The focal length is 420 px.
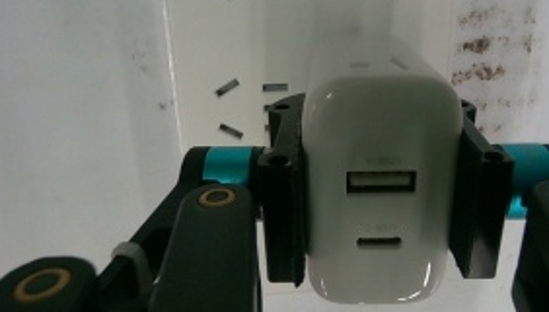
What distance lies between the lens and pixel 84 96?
15.9 cm

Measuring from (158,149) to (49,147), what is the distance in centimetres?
3.9

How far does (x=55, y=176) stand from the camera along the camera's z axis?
0.558ft

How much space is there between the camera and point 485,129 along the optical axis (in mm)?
163

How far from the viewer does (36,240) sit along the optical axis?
18.0cm

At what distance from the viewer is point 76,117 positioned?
0.530 ft

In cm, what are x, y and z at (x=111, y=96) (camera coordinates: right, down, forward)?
(-5.8, -2.2, 15.9)

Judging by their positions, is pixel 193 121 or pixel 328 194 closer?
pixel 328 194

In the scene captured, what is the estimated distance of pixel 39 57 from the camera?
0.154m

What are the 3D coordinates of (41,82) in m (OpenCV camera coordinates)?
(-0.080, -0.026, 0.157)

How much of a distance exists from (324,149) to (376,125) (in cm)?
1.1

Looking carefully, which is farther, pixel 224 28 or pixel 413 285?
pixel 224 28

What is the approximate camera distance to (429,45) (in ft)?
0.407

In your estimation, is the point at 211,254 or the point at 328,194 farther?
the point at 328,194

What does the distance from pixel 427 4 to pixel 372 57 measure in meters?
0.046

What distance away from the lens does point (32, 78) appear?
157mm

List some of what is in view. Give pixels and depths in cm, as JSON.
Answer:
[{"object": "white USB charger", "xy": [380, 180], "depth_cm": 8.8}]
